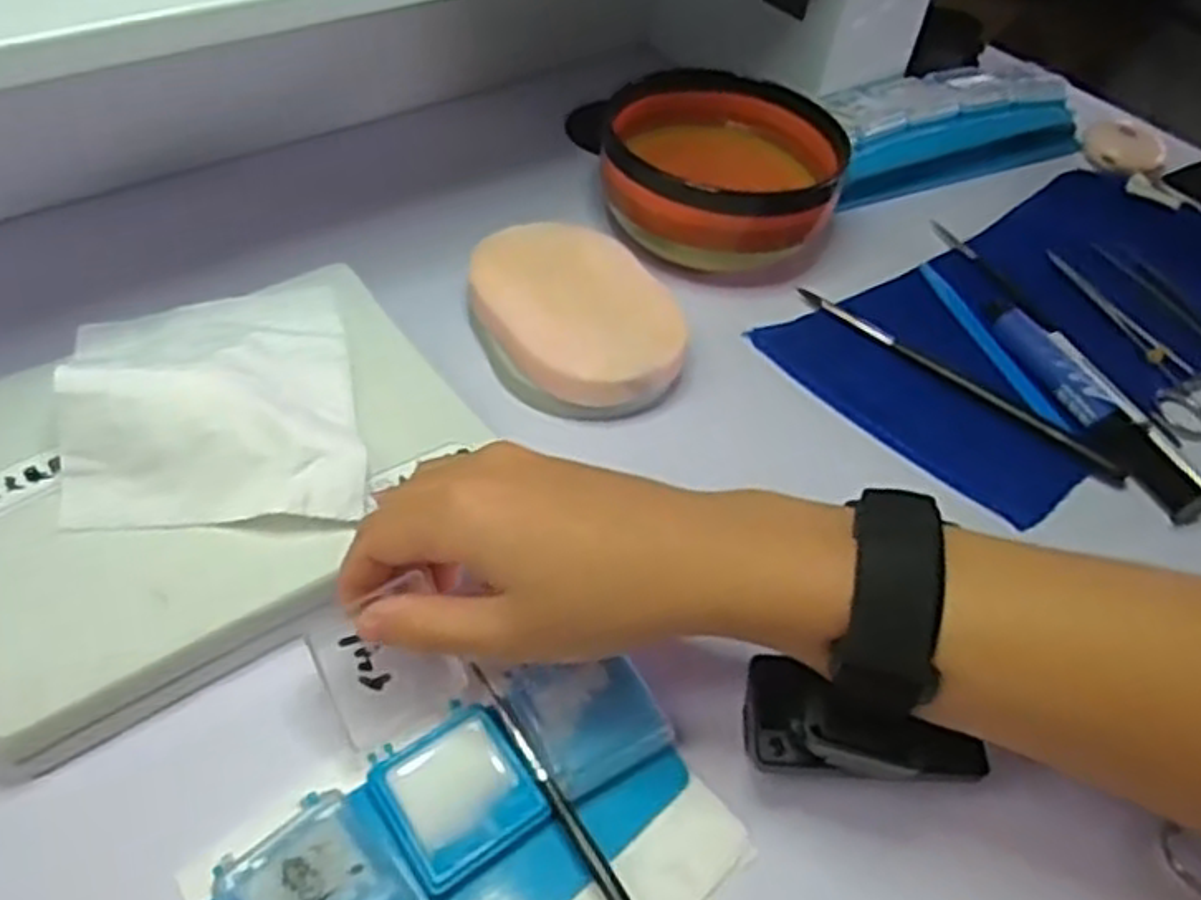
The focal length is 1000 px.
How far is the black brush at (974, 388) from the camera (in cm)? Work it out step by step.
Edge pixels: (800, 288), (1126, 478)
Physical size across the view ≈ 17.5 cm
Size in the image = √((1126 - 800)² + (478 - 288)²) = 377 px
Depth = focal length × physical size / size in the image = 1000 × 17.5 / 377 = 46.4 cm
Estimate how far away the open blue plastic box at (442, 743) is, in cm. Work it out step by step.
Edge pixels: (327, 619), (461, 885)
Physical size across the view ≈ 9.1 cm
Size in the image = √((461 - 327)² + (885 - 619)²) = 298 px
Depth = focal length × physical size / size in the image = 1000 × 9.1 / 298 = 30.5 cm
